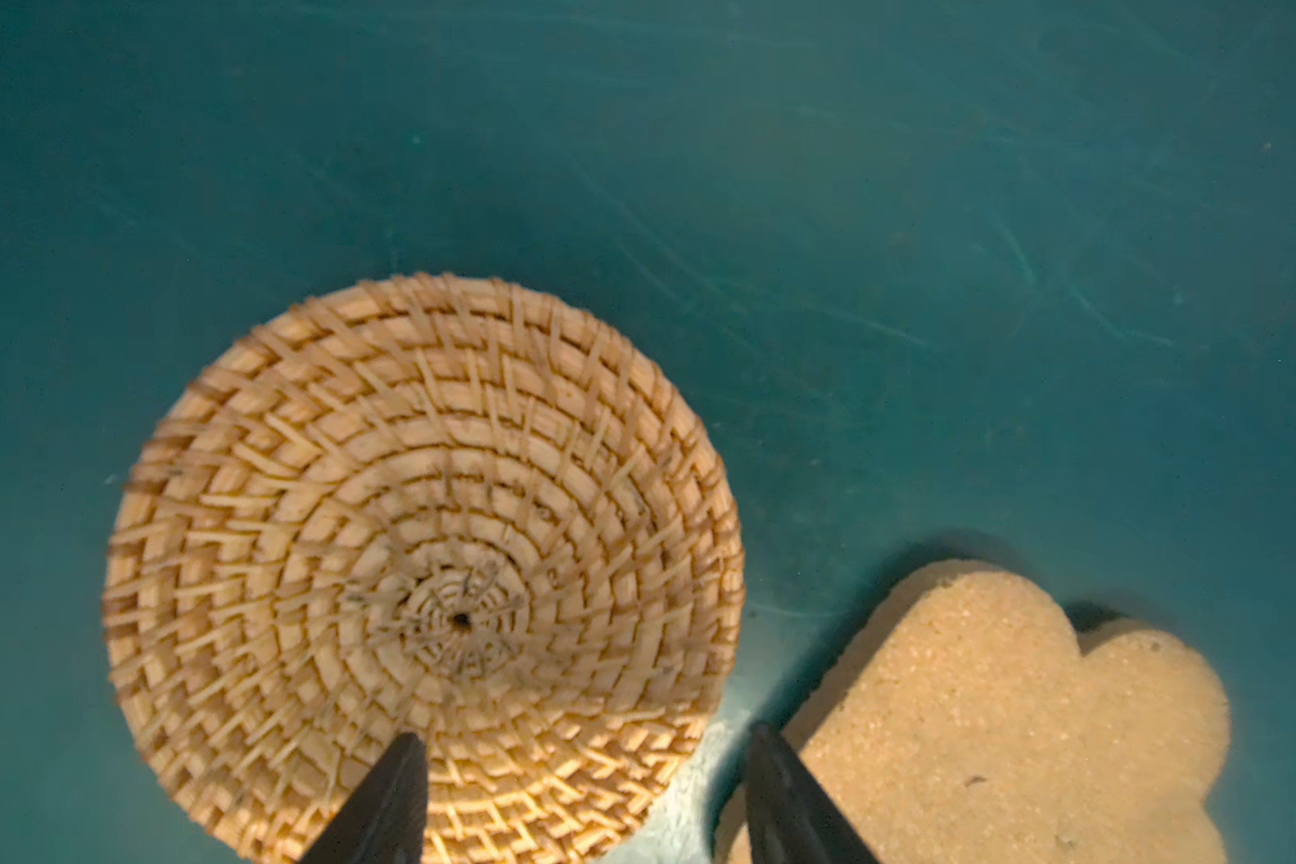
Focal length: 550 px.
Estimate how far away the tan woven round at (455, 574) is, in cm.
8.3
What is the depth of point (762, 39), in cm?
9.1
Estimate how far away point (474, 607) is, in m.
0.092
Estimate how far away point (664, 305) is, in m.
0.095
